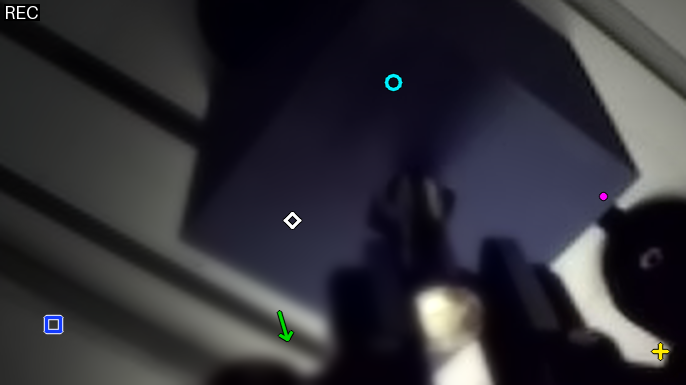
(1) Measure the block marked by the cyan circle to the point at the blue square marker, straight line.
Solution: I get 16.8 cm.
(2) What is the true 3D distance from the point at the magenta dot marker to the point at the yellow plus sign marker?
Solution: Straight line: 14.0 cm.
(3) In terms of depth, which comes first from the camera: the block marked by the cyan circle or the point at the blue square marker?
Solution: Pretty sure it's the block marked by the cyan circle.
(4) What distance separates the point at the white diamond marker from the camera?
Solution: Around 20.7 cm.
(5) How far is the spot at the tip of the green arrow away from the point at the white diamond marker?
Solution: ~12.5 cm
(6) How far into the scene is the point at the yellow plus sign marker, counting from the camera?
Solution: Approximately 32.2 cm.
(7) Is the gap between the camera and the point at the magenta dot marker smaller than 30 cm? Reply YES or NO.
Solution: YES.
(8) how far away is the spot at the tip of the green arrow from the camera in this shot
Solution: Looks like 32.4 cm.
